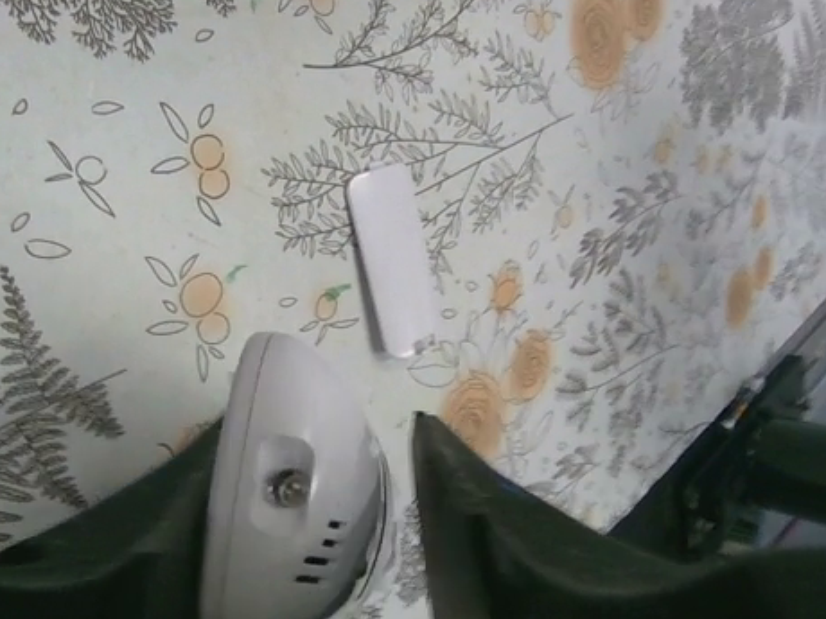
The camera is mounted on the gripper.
The span of the white remote control located at x=383, y=196 along its longest direction is 6.1 cm.
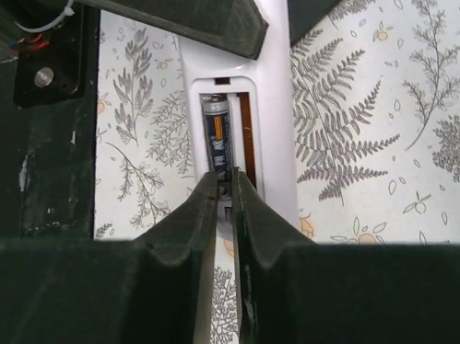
The span of the slim dark battery located at x=216, y=104 along its longest direction is 4.1 cm.
